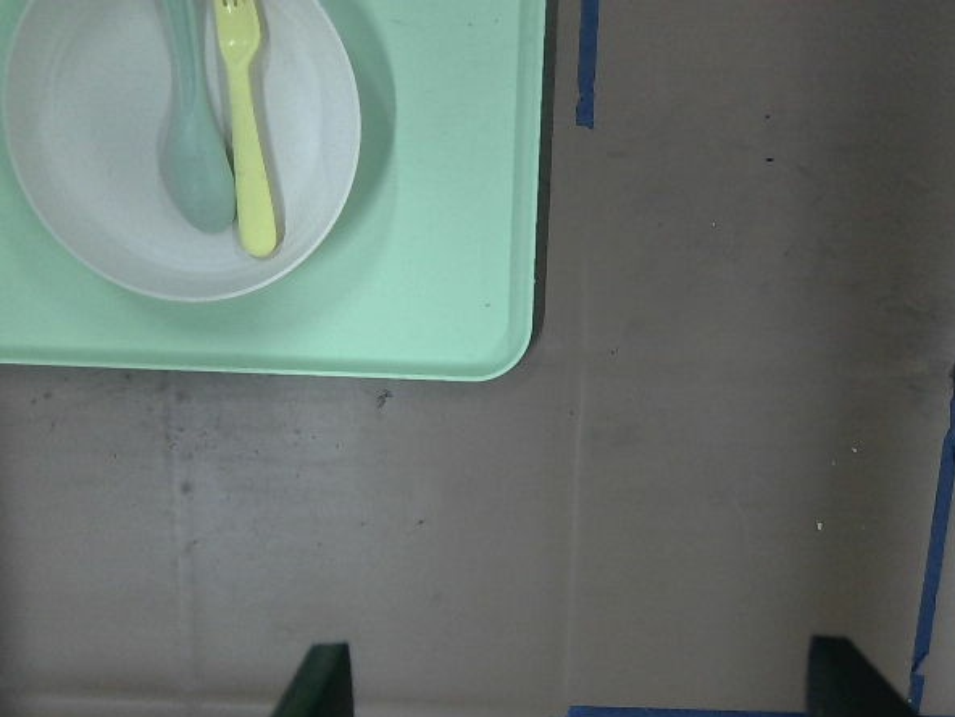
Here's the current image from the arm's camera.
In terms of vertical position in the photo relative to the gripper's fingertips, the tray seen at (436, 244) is further up.
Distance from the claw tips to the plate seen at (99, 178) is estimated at 41.8 centimeters.
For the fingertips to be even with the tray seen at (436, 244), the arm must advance 29.6 centimeters.
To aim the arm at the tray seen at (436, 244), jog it 6.4 centimeters left and 11.4 centimeters up.
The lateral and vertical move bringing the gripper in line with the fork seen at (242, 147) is 17.1 centimeters left and 16.7 centimeters up.
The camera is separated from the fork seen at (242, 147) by 42.4 centimeters.
